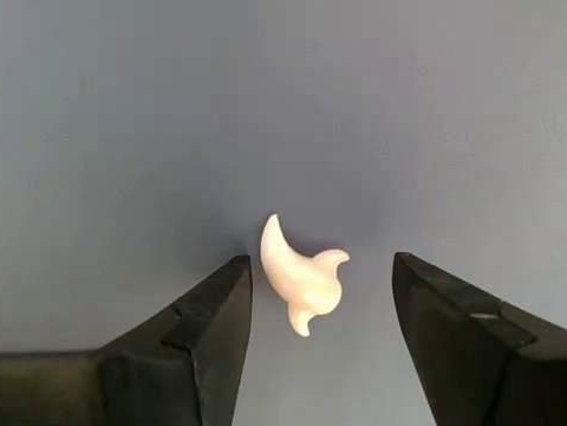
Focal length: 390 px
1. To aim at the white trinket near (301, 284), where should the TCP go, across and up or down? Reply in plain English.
Jog 0.6 cm to the left and 0.1 cm down.
